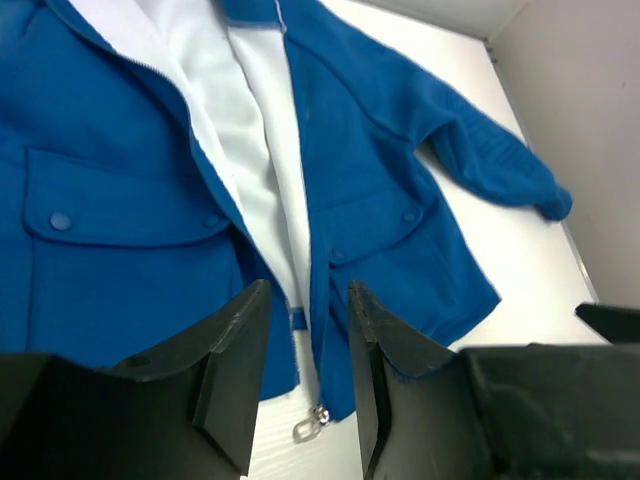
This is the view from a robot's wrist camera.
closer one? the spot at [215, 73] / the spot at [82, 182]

spot at [82, 182]

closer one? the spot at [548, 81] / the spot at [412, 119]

spot at [412, 119]

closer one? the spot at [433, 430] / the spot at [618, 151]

spot at [433, 430]

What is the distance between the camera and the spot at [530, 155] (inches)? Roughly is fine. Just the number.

25

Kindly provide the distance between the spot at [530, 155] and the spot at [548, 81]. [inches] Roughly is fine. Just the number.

7

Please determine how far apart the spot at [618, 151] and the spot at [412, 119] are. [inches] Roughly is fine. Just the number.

15

